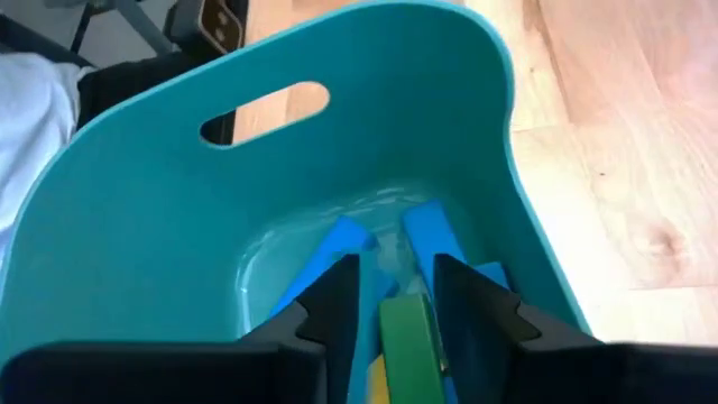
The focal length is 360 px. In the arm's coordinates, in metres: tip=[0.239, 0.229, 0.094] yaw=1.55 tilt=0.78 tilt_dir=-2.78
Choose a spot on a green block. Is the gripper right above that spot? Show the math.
Green block: pixel (408, 331)
Going straight down, the gripper lands at: (444, 297)
Offset right in the picture ≈ -0.013 m
Offset up in the picture ≈ -0.018 m
Picture right, in the arm's axes = (cos(yaw), sin(yaw)) = (cos(1.55), sin(1.55)) = (0.021, 1.000)
Picture up, in the arm's axes = (-sin(yaw), cos(yaw)) = (-1.000, 0.021)
Move = offset right · picture right + offset up · picture up = -0.013 · (0.021, 1.000) + (-0.018) · (-1.000, 0.021) = (0.018, -0.013) m
Target = tip + move = (0.239, 0.229) + (0.018, -0.013) = (0.257, 0.216) m
Length of the move = √(0.018² + (-0.013)²) = 0.022 m
Lined up (within 0.02 m)? 0.022 ≥ 0.02, so no
